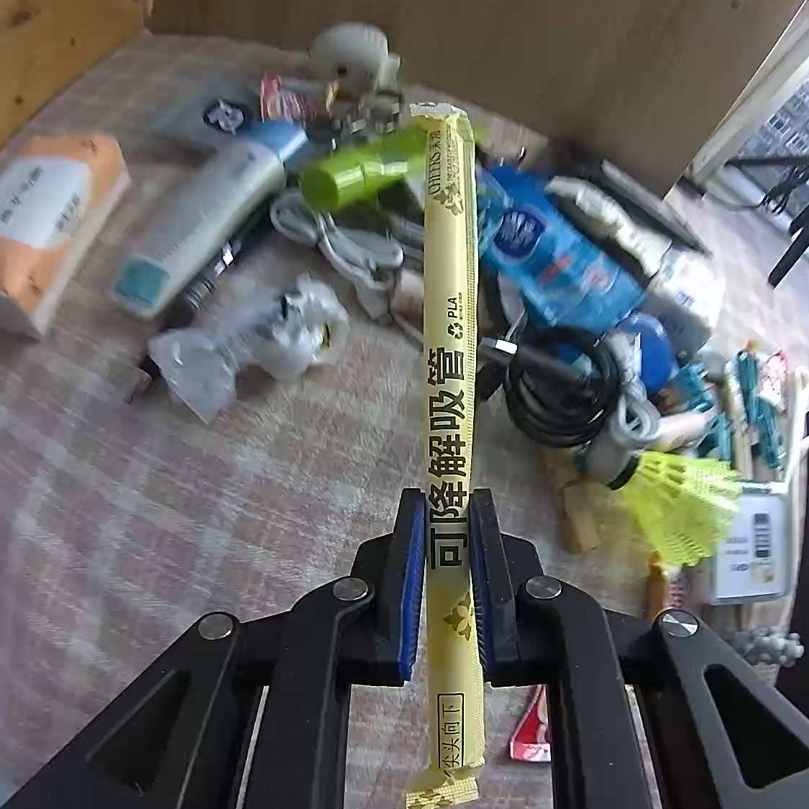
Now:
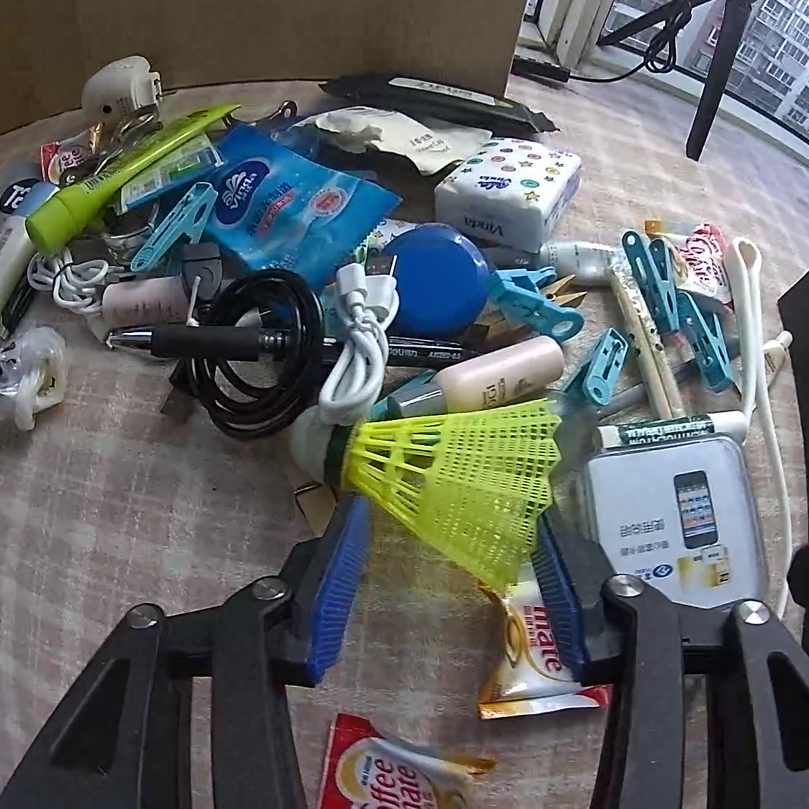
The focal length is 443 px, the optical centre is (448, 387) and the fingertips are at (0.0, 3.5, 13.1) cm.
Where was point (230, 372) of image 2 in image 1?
[530, 389]
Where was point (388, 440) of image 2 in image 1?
[656, 465]
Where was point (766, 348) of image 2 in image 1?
[800, 446]
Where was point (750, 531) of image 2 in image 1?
[784, 555]
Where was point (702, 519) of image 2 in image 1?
[764, 541]
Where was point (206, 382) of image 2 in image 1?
[516, 391]
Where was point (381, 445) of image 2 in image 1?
[653, 467]
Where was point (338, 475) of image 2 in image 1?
[624, 482]
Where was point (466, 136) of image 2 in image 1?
[655, 239]
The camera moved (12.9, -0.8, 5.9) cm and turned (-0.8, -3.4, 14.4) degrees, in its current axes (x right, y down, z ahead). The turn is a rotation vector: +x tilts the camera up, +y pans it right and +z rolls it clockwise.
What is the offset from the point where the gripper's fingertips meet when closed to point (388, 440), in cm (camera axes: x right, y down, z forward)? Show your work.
Match in image 1: (656, 465)
Lens distortion: too large to triangulate
Estimated depth ≈ 12.6 cm
Right of the camera = (x - centre x) × depth / focal length = (388 - 448) × 12.6 / 443 = -1.7 cm
Down from the camera = (y - centre y) × depth / focal length = (440 - 387) × 12.6 / 443 = 1.5 cm
From the fingertips = (right, down, depth) - fingertips = (-1.7, 1.5, 12.6) - (0.0, 3.5, 13.1) = (-1.7, -2.0, -0.5) cm
Between the fingers? no
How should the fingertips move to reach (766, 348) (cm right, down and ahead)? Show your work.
Match in image 1: (800, 446)
Lens distortion: too large to triangulate
Estimated depth ≈ 20.7 cm
Right of the camera ≈ 18.5 cm
Down from the camera ≈ -2.2 cm
From the fingertips = (right, down, depth) - fingertips = (18.5, -2.2, 20.7) - (0.0, 3.5, 13.1) = (18.5, -5.7, 7.6) cm
Between the fingers? no
